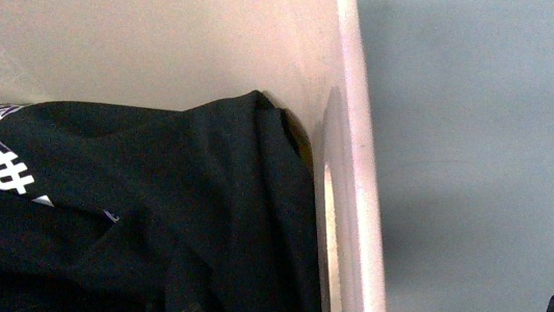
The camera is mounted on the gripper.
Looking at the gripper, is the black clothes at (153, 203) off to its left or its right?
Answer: left
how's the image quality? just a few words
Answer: a bit soft and grainy
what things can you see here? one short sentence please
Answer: there's a black piece of fabric with some white patterning inside a pale container, with a plain grey-blue surface beside it.
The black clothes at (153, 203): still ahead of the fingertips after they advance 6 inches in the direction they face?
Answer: nope
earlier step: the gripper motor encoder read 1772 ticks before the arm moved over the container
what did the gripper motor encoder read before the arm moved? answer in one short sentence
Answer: the gripper motor encoder read 1772 ticks.
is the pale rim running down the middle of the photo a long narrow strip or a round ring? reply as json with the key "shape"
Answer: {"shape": "long narrow strip"}
